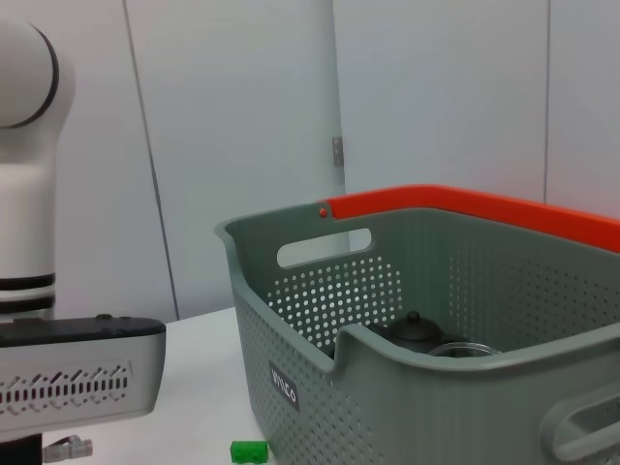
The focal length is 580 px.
In this image, the depth of the point at (97, 97) is roughly 717 mm.
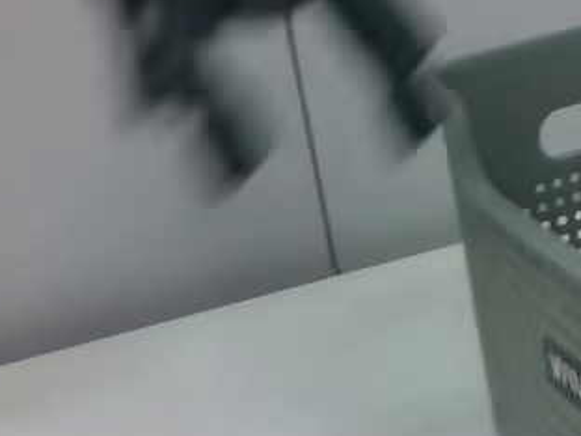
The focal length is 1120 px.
In this image, the depth of the point at (449, 321) is roughly 698 mm.
